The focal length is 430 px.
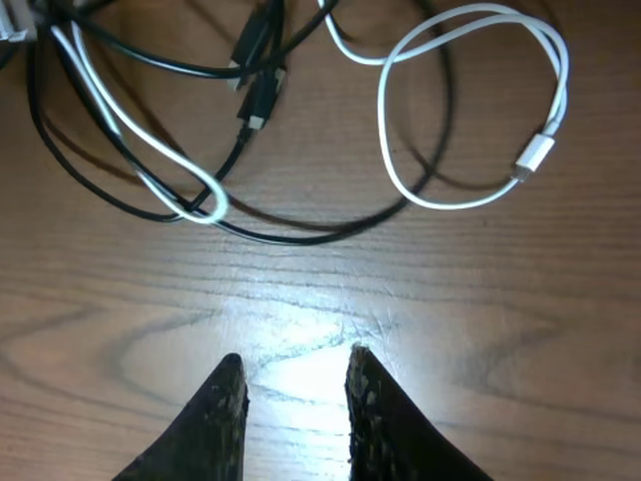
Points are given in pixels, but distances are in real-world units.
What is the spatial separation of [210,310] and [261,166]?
9.6 centimetres

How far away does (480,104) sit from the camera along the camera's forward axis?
0.223m

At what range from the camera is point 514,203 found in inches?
9.14

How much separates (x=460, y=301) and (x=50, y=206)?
25.7 cm

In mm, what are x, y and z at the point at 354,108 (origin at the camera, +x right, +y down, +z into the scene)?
(17, -69, 230)

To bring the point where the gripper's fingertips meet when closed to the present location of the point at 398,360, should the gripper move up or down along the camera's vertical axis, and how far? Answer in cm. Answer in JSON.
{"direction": "down", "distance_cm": 3.6}

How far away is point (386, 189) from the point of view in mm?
238

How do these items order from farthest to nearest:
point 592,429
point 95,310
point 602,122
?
point 95,310, point 592,429, point 602,122

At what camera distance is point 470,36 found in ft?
0.707

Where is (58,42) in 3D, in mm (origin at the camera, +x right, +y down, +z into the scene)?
(-152, -115, 238)

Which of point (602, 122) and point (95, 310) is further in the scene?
point (95, 310)

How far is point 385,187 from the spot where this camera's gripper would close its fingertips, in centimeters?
16.2

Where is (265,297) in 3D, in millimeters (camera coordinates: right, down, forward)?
(-34, 34, 261)

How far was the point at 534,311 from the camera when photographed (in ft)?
0.802

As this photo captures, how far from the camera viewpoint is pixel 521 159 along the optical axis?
8.85 inches

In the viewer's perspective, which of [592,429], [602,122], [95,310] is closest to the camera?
[602,122]

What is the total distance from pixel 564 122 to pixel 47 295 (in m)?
0.325

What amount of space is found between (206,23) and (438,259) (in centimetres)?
18.0

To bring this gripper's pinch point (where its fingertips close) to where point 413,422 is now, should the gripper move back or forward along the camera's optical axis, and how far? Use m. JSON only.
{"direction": "back", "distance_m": 0.027}

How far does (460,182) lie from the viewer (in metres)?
0.233

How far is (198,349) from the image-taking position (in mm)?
276

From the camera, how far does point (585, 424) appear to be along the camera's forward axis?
0.257m

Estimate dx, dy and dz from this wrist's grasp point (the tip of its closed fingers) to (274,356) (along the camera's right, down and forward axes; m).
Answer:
(-0.022, 0.038, 0.175)

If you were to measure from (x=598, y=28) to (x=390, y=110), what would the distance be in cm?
9.9

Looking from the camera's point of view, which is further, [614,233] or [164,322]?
[164,322]

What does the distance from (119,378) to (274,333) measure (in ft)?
0.390
